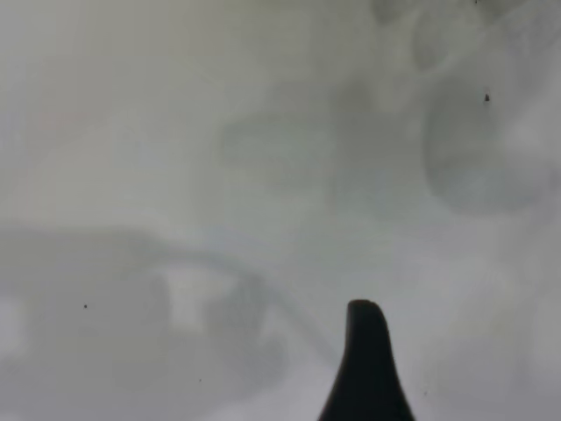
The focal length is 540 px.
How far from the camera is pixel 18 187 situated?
0.266 meters

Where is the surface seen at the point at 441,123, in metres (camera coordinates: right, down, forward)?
(0.101, -0.061, 0.353)

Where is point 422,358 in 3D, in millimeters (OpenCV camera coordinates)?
(84, 88, 336)

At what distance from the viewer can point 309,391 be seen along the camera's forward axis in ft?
1.012

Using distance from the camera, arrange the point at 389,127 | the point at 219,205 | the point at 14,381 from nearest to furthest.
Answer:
the point at 14,381
the point at 219,205
the point at 389,127

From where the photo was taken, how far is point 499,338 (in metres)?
0.357

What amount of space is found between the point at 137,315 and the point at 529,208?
0.876ft

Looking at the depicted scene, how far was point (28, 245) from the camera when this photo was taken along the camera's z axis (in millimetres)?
266

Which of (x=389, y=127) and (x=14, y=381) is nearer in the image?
(x=14, y=381)

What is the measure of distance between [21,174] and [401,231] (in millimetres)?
216

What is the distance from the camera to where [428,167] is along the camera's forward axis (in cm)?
34.7

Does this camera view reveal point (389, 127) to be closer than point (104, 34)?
No

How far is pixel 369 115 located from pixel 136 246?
0.162m

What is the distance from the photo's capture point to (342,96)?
1.084 feet

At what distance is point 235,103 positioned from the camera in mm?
307

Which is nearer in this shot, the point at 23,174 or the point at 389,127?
the point at 23,174

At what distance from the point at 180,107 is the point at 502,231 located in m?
0.226

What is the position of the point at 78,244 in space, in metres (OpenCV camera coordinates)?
(-0.105, 0.014, 0.273)

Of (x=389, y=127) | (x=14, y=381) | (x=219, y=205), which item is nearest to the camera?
(x=14, y=381)

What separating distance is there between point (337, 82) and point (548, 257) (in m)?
0.192

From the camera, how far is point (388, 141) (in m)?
0.339

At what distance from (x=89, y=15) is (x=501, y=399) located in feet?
1.112

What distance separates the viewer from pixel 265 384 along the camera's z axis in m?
0.300
